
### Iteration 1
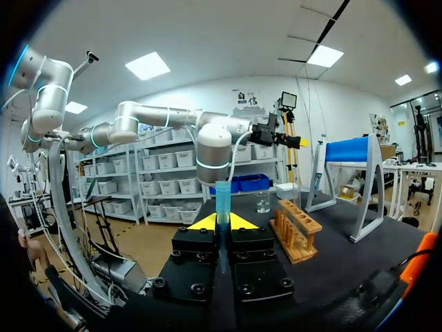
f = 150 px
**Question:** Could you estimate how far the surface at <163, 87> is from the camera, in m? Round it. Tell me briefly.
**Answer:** The surface at <163, 87> sits about 2.6 m away.

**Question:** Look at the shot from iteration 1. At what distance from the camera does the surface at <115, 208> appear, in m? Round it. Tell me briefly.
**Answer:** 2.3 m from the camera.

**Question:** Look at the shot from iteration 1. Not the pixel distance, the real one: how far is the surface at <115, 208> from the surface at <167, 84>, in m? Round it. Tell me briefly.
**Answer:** They're about 2.8 m apart.


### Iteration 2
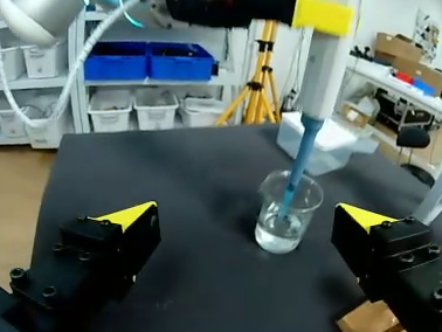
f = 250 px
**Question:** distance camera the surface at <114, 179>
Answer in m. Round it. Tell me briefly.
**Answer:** Maybe 0.4 m.

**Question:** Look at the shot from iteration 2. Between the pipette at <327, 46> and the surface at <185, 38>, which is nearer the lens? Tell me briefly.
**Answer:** The pipette at <327, 46> is the nearer one.

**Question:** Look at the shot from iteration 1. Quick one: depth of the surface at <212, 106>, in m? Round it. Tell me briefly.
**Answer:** Depth: 2.6 m.

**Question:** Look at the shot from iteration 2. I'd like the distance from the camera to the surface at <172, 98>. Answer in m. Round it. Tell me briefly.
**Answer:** I'd say 1.8 m.

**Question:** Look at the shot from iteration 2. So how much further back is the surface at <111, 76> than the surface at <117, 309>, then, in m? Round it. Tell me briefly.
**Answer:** That's about 1.2 m.

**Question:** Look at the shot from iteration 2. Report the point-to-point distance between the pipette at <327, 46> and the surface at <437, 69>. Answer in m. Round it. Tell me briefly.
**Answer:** Best guess: 5.9 m.

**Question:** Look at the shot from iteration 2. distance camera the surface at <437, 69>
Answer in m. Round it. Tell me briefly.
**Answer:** About 3.4 m.

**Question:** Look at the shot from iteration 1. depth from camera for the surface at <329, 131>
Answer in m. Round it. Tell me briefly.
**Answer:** Maybe 2.5 m.

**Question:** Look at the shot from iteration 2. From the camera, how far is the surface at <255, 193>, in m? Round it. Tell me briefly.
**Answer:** Maybe 0.4 m.

